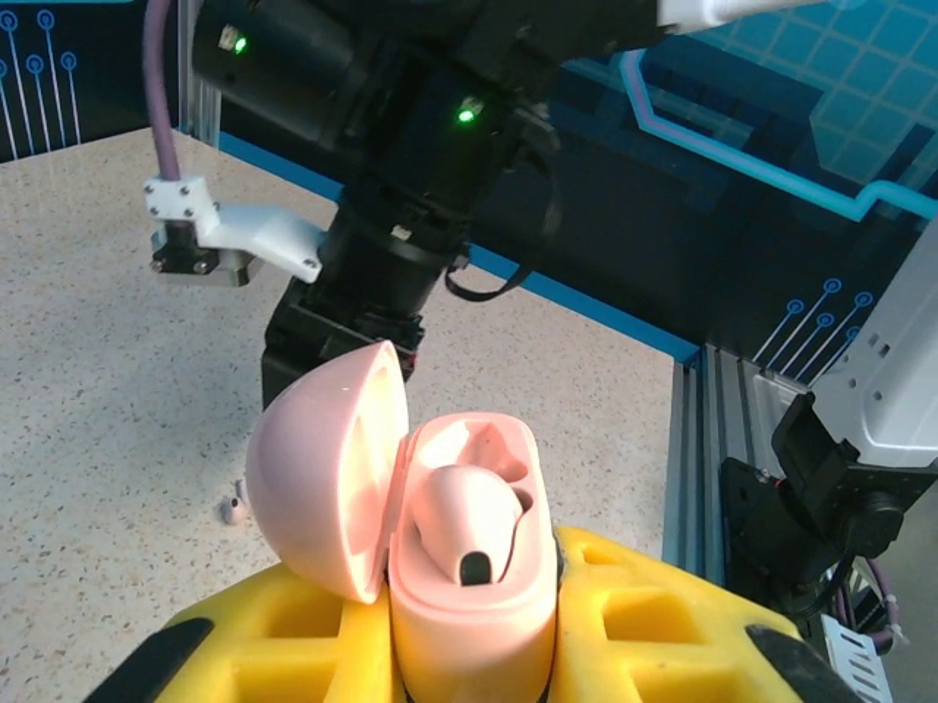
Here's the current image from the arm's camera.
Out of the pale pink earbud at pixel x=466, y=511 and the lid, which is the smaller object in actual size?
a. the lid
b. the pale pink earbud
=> b. the pale pink earbud
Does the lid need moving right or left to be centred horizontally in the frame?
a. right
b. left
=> a. right
